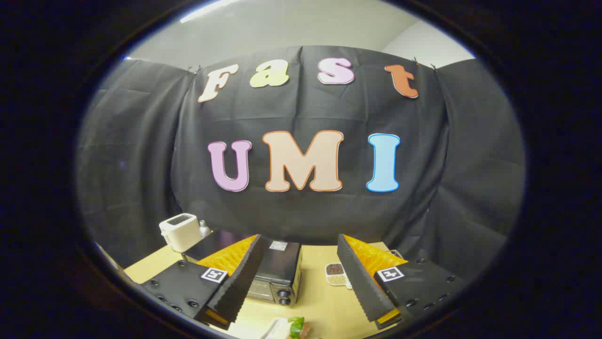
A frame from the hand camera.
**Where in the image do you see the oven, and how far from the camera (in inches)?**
277,275, 11.5 inches

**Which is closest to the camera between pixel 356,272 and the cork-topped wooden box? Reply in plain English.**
I'd need a view that shows the cork-topped wooden box, and this one doesn't.

